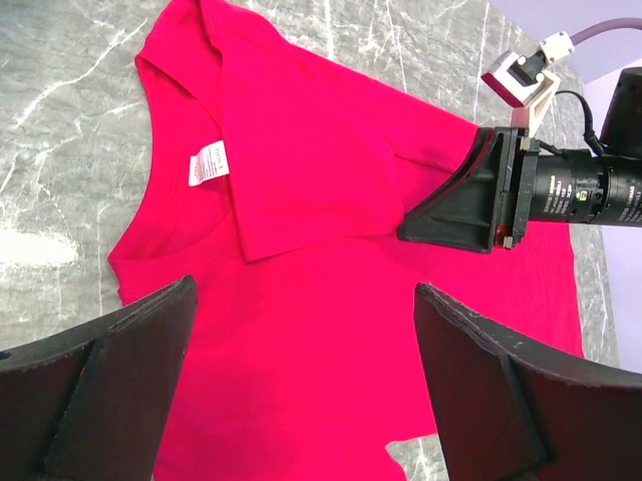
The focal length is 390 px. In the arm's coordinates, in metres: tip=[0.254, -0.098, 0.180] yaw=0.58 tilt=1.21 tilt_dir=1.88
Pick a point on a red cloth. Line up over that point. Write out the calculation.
Red cloth: pixel (302, 380)
Where the gripper would land: (179, 312)
Gap right in the image ≈ 0.105 m
Gap up in the image ≈ -0.051 m
Image right, in the arm's axes = (cos(yaw), sin(yaw)) = (cos(0.58), sin(0.58)) = (0.836, 0.548)
Image up, in the arm's axes = (-sin(yaw), cos(yaw)) = (-0.548, 0.836)
Move = gap right × image right + gap up × image up = 0.105 × (0.836, 0.548) + (-0.051) × (-0.548, 0.836) = (0.116, 0.015) m
Target = tip + move = (0.254, -0.098) + (0.116, 0.015) = (0.370, -0.083) m
Length of the move = √(0.116² + 0.015²) = 0.117 m
Lined up to begin with (within 0.02 m)? 0.117 ≥ 0.02, so no
